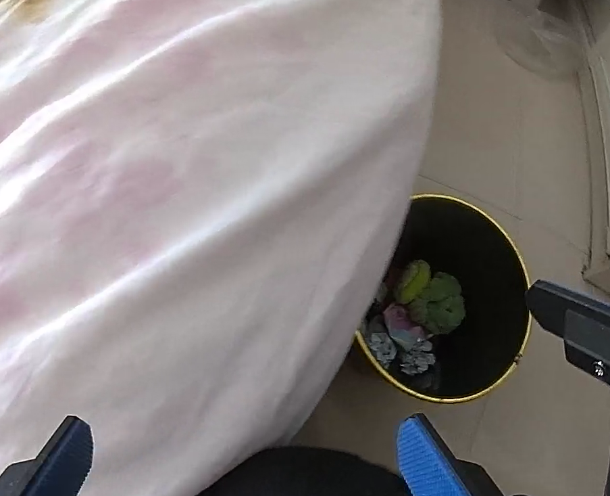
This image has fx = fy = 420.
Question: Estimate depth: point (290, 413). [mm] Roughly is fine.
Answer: 215 millimetres

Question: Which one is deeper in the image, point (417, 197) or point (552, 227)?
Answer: point (552, 227)

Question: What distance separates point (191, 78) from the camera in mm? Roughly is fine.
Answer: 204 millimetres

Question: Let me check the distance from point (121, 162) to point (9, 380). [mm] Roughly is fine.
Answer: 118 millimetres

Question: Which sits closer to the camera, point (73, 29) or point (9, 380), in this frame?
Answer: point (9, 380)

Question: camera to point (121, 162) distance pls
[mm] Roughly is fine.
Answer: 186 millimetres

